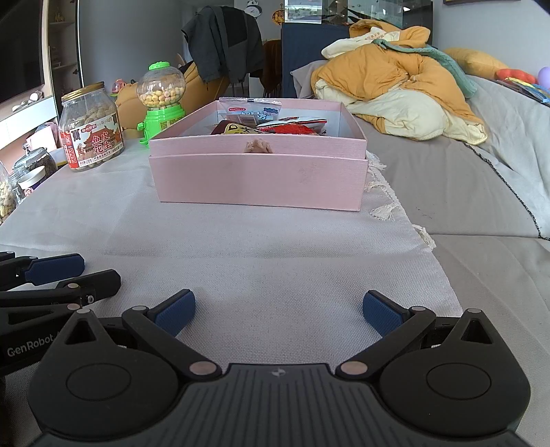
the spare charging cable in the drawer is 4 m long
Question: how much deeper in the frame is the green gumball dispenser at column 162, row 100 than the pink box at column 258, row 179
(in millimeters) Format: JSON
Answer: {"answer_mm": 129}

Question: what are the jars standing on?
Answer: a table with a pale cloth

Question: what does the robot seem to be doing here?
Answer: it seems to be reaching over the table towards a bin of packets, with its gripper open and empty.

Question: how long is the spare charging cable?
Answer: 4 m

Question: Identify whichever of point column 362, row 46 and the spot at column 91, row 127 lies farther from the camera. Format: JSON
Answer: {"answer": "point column 362, row 46"}

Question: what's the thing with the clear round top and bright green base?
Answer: a gumball-style dispenser

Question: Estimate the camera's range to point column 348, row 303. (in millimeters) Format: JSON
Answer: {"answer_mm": 151}

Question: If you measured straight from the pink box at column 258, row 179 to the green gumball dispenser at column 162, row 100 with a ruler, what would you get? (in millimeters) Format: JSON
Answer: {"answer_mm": 272}

